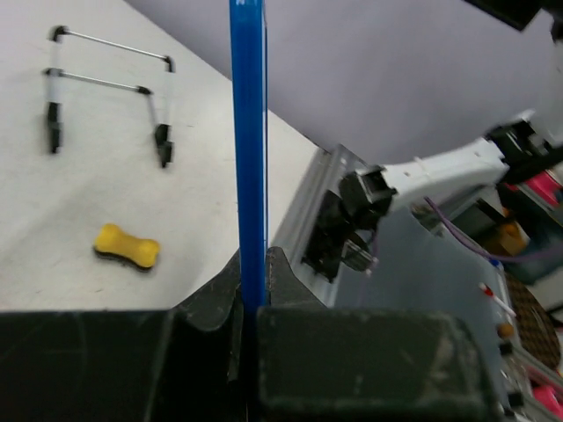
Input: By how much does the camera's distance to point column 30, row 178 exceed its distance to point column 272, row 279? In mm, please.
Output: 312 mm
Input: Estimate how far from the lens the small yellow eraser located at column 127, row 247 is. In mm, please.
Output: 409 mm
Input: What's the depth to point column 170, row 169? In mm, please.
Output: 536 mm
Input: Can you see whether point column 387, row 185 or point column 222, row 324 is farther from the camera?
Output: point column 387, row 185
Input: From the camera's point of view, which is nearer: point column 409, row 248 or point column 201, row 306?
Output: point column 201, row 306
